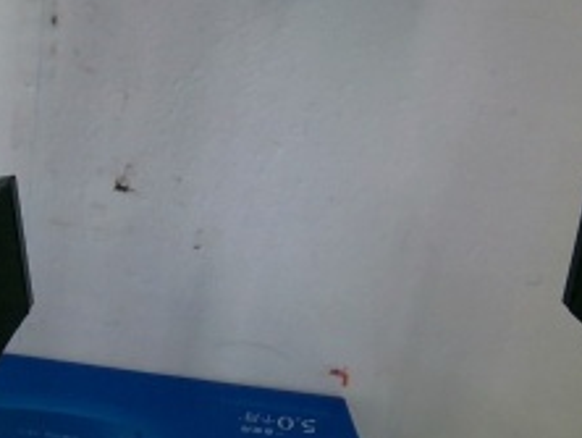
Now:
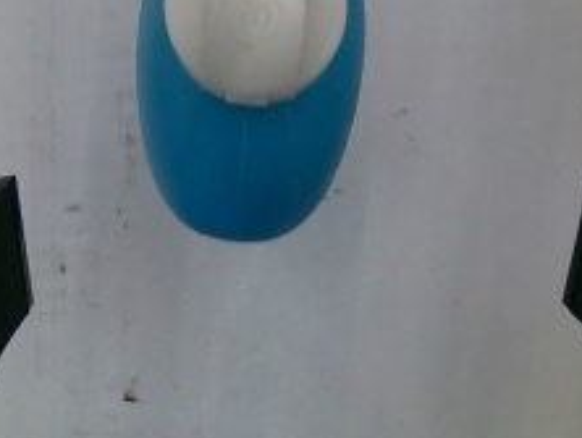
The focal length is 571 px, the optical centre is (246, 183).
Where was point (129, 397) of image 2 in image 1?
[122, 185]
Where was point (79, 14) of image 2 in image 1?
out of view
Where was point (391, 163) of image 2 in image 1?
out of view
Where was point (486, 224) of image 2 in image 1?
[562, 25]
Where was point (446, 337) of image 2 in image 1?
[497, 154]
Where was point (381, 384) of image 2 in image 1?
[415, 201]
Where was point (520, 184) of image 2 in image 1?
out of view
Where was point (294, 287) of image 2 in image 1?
[330, 74]
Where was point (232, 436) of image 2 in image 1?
[237, 244]
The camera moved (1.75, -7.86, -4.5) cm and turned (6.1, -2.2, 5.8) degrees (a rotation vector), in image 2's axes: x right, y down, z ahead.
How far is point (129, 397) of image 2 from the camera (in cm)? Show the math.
Match in image 1: (122, 185)
Lens distortion: small
Corrected for the turn = (122, 185) rotated by (-6.1, 2.2, -5.8) degrees = (148, 257)
Shift in y = 257 − 397 = -140 px
Pixels from centre = 257 − 183 = 74 px
Depth = (focal length × move down − pixels from centre × move ahead) ÷ shift = (571 × (-7.86) − 74 × (-4.5)) ÷ (-140) = (-4488.06 − (-333)) ÷ (-140) = -4155.06 ÷ (-140) = 29.7 cm
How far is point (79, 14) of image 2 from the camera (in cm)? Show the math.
Match in image 1: out of view, so can't triangulate
Estimated depth ≈ 28.6 cm
